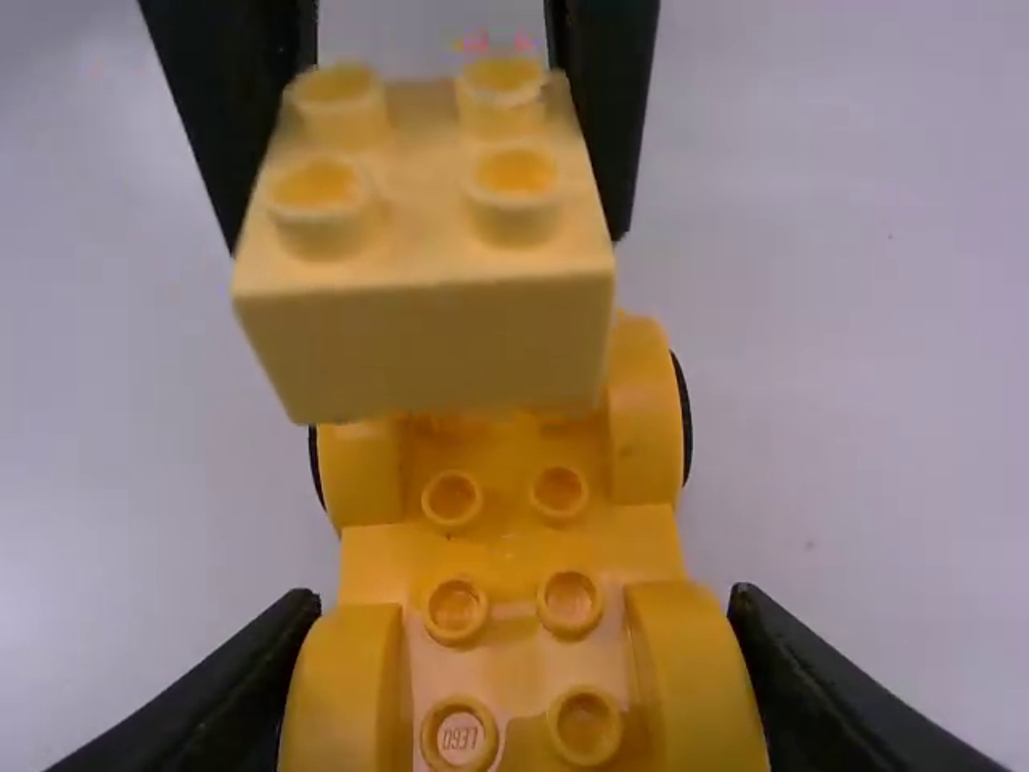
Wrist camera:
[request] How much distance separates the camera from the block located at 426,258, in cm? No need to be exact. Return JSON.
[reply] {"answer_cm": 5}
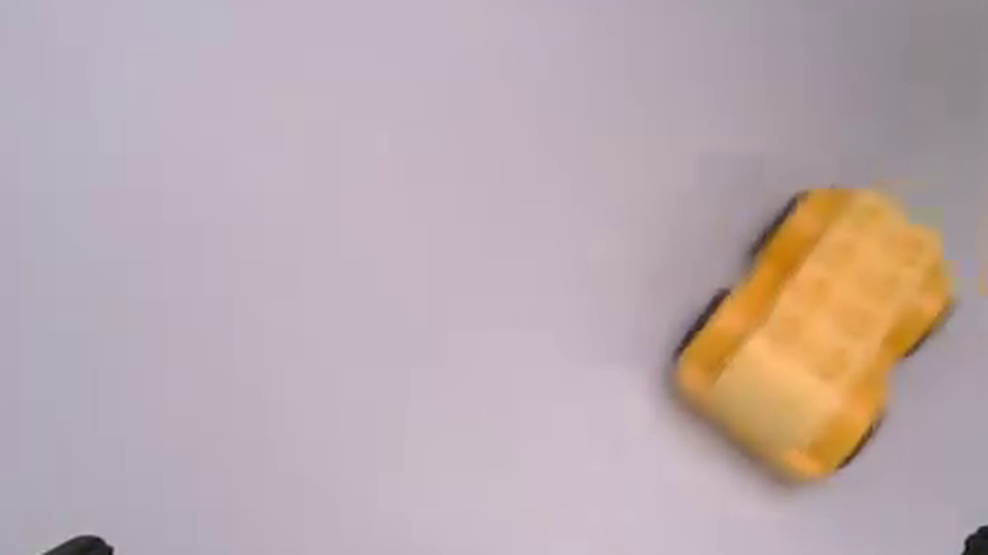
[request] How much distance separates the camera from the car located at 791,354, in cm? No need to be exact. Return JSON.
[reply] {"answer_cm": 24}
